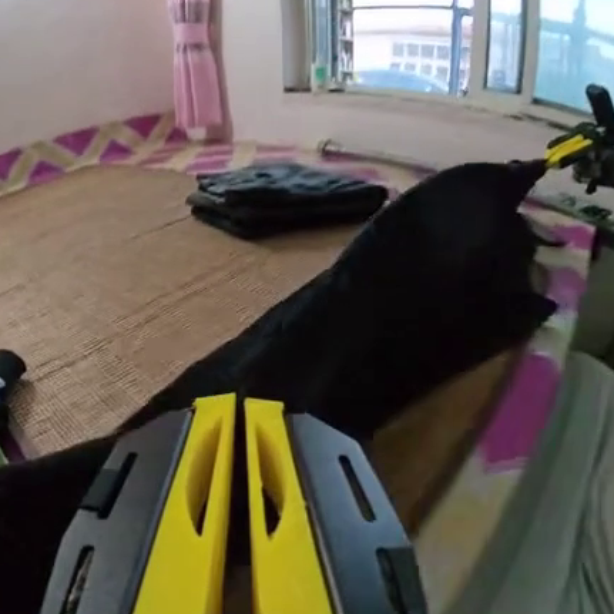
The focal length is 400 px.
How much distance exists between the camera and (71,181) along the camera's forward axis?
190.4 cm

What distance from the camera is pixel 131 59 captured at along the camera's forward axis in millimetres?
2289

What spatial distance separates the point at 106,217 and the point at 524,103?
6.364 feet

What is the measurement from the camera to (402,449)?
0.486 m

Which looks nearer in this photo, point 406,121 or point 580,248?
point 580,248

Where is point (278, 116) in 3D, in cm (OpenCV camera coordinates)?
(-14.2, -118.8, 239.5)

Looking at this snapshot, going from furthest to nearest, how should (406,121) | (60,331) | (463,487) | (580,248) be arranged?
1. (406,121)
2. (580,248)
3. (60,331)
4. (463,487)

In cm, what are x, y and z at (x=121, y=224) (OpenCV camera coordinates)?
(-57.8, -28.5, 120.2)

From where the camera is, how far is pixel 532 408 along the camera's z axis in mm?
579

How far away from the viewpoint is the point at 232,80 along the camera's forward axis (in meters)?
2.447

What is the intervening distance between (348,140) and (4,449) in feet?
7.229

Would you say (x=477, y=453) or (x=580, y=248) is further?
(x=580, y=248)

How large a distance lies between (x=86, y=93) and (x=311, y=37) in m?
1.411

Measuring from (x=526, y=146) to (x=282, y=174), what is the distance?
1.263 meters

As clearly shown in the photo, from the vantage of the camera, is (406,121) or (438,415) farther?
(406,121)

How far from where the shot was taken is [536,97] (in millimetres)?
1737

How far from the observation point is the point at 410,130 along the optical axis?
1987 millimetres

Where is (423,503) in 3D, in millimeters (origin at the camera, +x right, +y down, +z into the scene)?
(143, 219, 421)

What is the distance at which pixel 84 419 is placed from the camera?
48.7 cm

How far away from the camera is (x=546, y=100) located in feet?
5.624

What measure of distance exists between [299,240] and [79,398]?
683 millimetres

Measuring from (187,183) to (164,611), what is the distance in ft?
5.753

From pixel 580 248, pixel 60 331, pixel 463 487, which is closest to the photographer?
pixel 463 487
